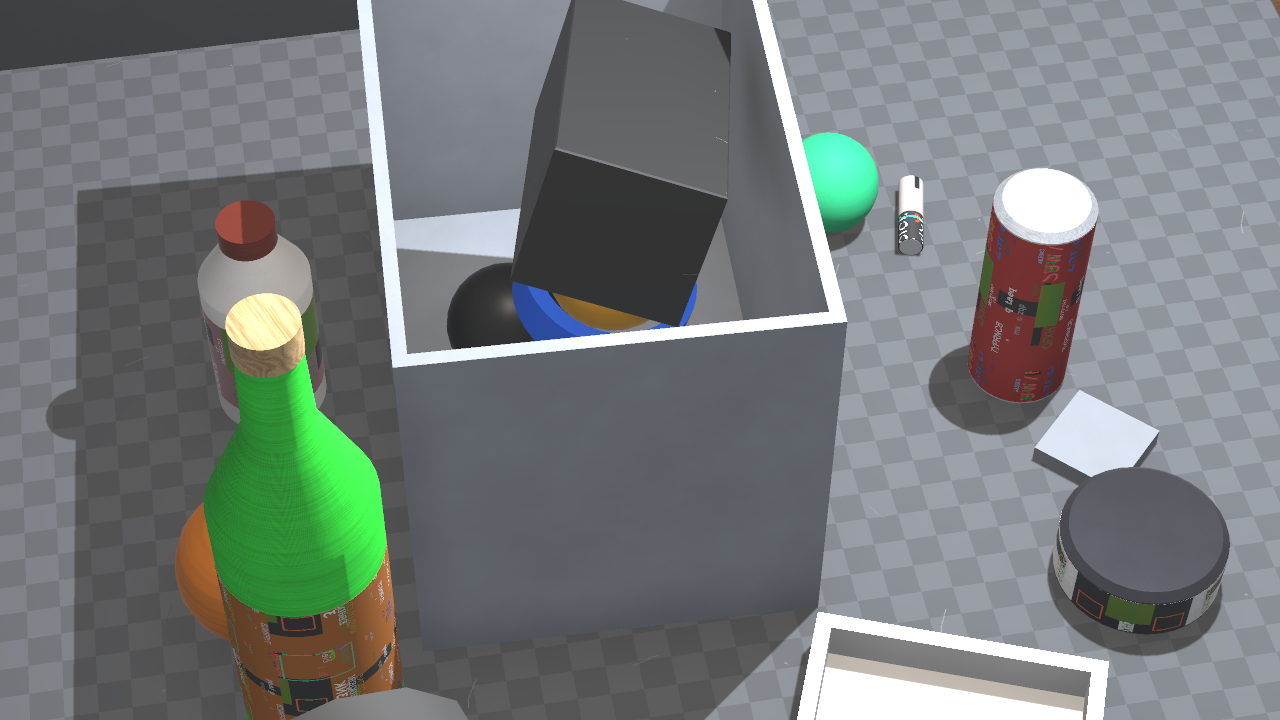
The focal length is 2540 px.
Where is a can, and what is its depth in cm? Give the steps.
Pixel: (1031, 284)
Edges: (981, 277), (1081, 294)
Span in the image = √((1081 − 981)² + (294 − 277)²) = 101 px
True span ≈ 5.2 cm
Distance = focal length × true span / span in the image = 2540 × 5.2 / 101 = 130.8 cm
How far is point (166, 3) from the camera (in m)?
1.663
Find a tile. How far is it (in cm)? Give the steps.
Pixel: (1094, 439)
Edges: (1054, 423), (1137, 466)
Span in the image = √((1137 − 1054)² + (466 − 423)²) = 93 px
True span ≈ 4.9 cm
Distance = focal length × true span / span in the image = 2540 × 4.9 / 93 = 133.8 cm
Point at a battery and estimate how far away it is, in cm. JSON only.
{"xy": [910, 215], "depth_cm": 144.1}
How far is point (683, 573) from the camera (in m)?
1.246
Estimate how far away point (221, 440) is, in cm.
135.2
